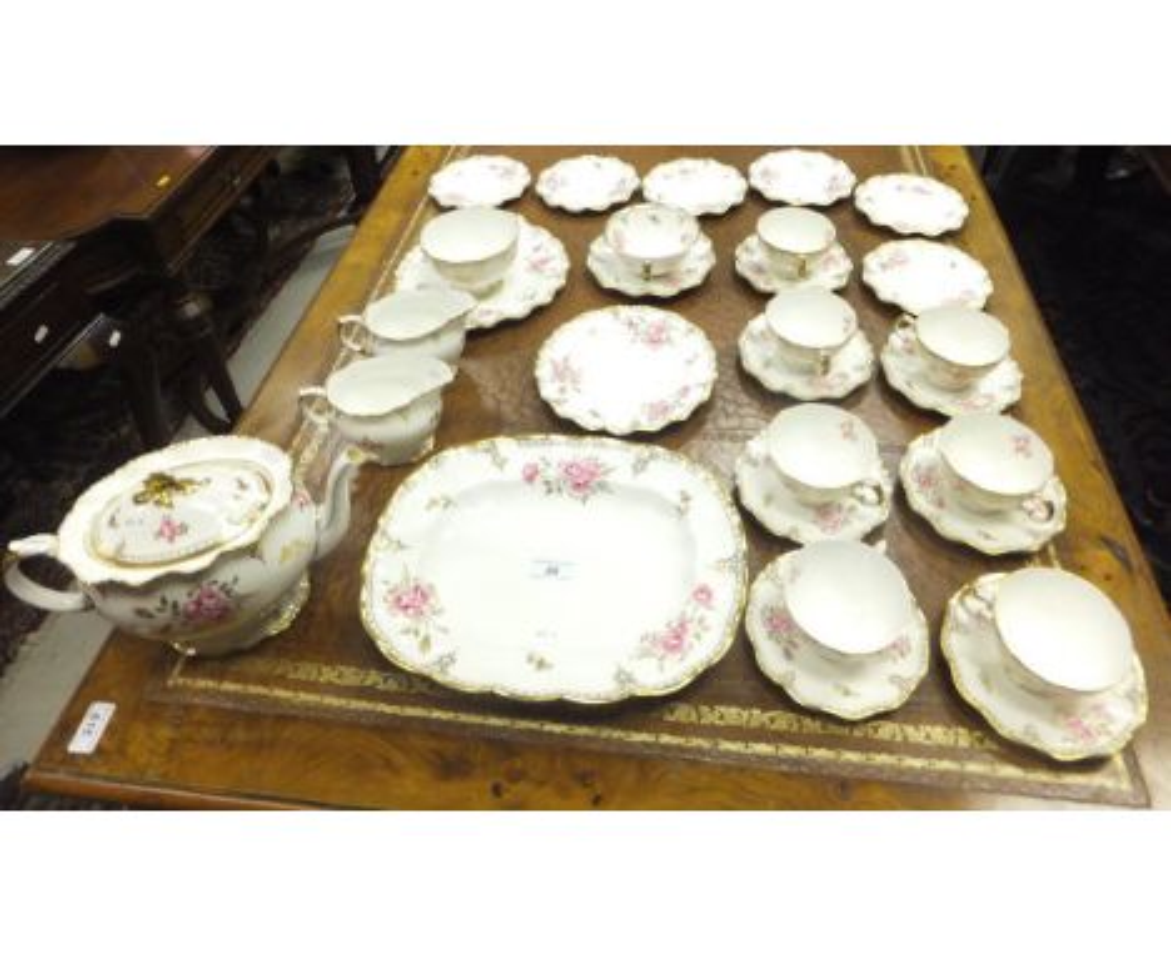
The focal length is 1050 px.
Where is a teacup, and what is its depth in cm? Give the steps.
Location: (1057, 631)
Edge pixels: (969, 586), (1127, 674)
Size in the image = sqrt((1127 - 969)**2 + (674 - 586)**2) = 181 px
True size ~ 11.7 cm
Distance from the camera = focal length * true size / size in the image = 1050 * 11.7 / 181 = 67.9 cm
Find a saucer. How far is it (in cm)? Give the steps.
Location: (1027, 706)
Edge pixels: (942, 634), (1124, 744)
Size in the image = sqrt((1124 - 942)**2 + (744 - 634)**2) = 213 px
True size ~ 13.5 cm
Distance from the camera = focal length * true size / size in the image = 1050 * 13.5 / 213 = 66.5 cm
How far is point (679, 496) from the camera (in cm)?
77.9
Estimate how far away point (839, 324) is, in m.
0.890
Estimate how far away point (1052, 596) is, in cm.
69.5
